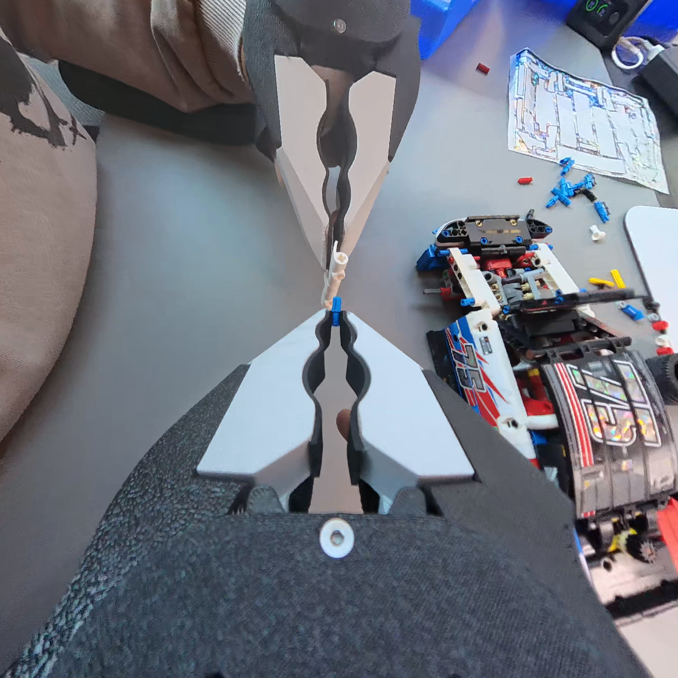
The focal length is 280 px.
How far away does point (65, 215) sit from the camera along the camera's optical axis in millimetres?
187

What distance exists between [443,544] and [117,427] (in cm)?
21.4

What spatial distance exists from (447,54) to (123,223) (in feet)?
1.35

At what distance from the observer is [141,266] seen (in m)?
0.22

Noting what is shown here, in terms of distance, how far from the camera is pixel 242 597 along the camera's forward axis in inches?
1.69

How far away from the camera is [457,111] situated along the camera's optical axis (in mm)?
319

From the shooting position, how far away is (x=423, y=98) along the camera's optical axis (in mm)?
317

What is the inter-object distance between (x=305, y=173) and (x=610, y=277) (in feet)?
1.04

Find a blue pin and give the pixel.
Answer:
(335, 307)

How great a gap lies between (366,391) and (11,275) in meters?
0.21

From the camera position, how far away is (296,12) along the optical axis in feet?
0.43

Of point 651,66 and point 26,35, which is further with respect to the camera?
point 651,66

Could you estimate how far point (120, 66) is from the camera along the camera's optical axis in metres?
0.23

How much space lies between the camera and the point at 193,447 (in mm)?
69

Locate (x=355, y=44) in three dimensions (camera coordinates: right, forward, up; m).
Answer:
(0.008, 0.142, 0.147)

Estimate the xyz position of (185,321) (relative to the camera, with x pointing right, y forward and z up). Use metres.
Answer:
(-0.114, 0.211, 0.013)

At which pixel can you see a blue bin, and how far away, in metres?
[440, 29], 0.298 metres

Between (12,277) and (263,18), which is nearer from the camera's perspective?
(263,18)

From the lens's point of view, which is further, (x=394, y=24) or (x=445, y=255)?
(x=445, y=255)
